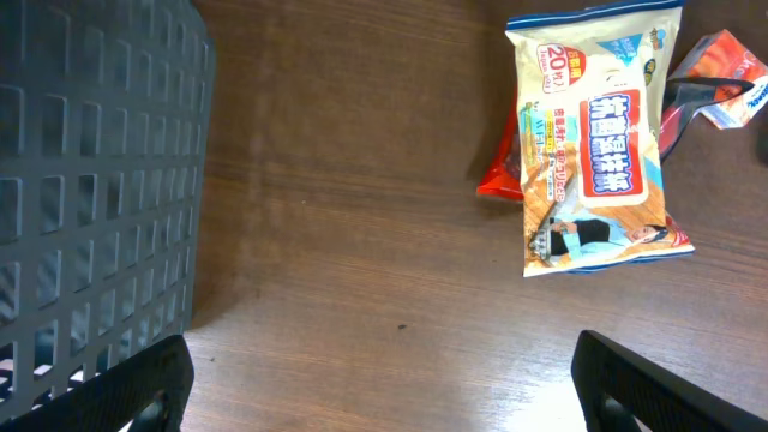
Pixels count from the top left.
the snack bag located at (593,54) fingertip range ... 12.0in
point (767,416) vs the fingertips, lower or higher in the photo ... lower
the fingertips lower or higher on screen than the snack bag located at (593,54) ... lower
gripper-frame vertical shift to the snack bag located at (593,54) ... up 2.1in
